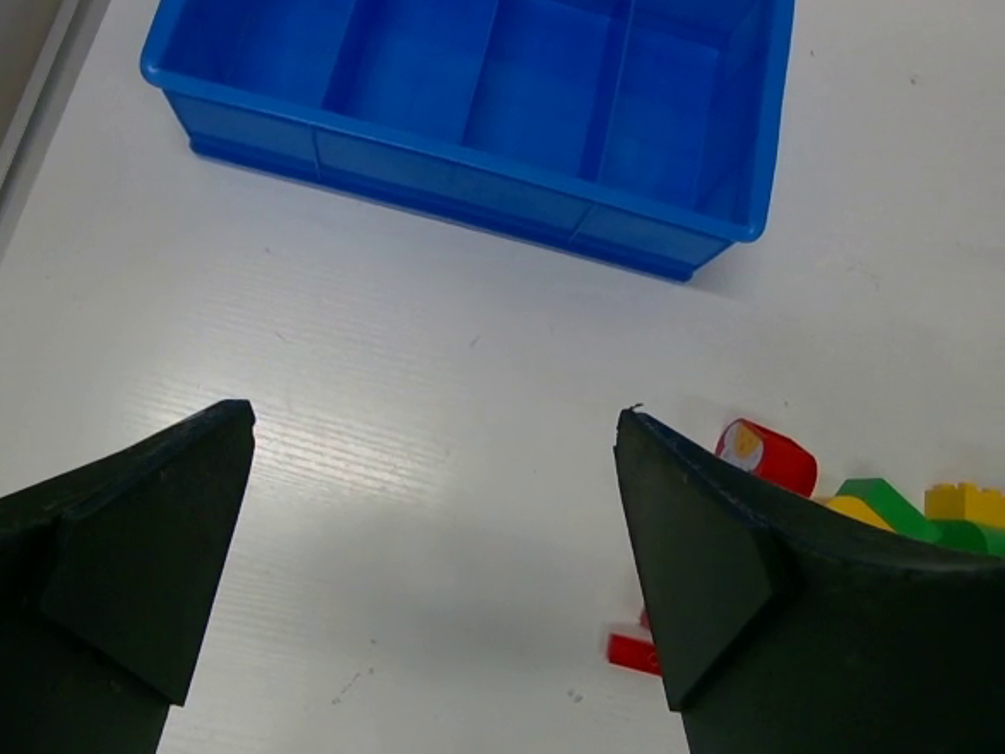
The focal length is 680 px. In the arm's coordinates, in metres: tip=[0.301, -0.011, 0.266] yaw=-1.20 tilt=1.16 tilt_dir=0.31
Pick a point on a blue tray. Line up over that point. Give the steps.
Blue tray: at (565, 89)
Spot straight below the gripper: (393, 495)
Error right in the picture ≈ 0.109 m
Error up in the picture ≈ 0.273 m
Picture right, in the arm's axes = (cos(yaw), sin(yaw)) = (cos(-1.20), sin(-1.20)) = (0.362, -0.932)
Picture up, in the arm's axes = (-sin(yaw), cos(yaw)) = (0.932, 0.362)
Move = error right × picture right + error up × picture up = 0.109 × (0.362, -0.932) + 0.273 × (0.932, 0.362) = (0.294, -0.003) m
New position = tip + move = (0.301, -0.011) + (0.294, -0.003) = (0.595, -0.014) m
Distance to move = √(0.294² + (-0.003)²) = 0.294 m
Lined up before moving (within 0.02 m)? 0.294 ≥ 0.02, so no
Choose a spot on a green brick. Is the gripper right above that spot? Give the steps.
Green brick: at (877, 492)
Spot straight below the gripper: (393, 495)
Error right in the picture ≈ 0.282 m
Error up in the picture ≈ 0.001 m
Picture right, in the arm's axes = (cos(yaw), sin(yaw)) = (cos(-1.20), sin(-1.20)) = (0.362, -0.932)
Picture up, in the arm's axes = (-sin(yaw), cos(yaw)) = (0.932, 0.362)
Move = error right × picture right + error up × picture up = 0.282 × (0.362, -0.932) + 0.001 × (0.932, 0.362) = (0.103, -0.262) m
New position = tip + move = (0.301, -0.011) + (0.103, -0.262) = (0.404, -0.273) m
Distance to move = √(0.103² + (-0.262)²) = 0.282 m
Lined up (within 0.02 m)? 0.282 ≥ 0.02, so no
